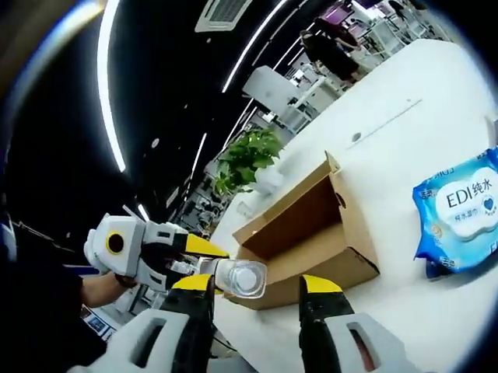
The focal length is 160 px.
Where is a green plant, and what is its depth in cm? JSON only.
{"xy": [251, 153], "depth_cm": 67.3}
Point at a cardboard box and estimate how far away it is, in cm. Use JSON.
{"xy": [313, 232], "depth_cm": 33.7}
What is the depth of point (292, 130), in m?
3.121
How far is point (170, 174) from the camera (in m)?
4.134
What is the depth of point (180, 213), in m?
4.946
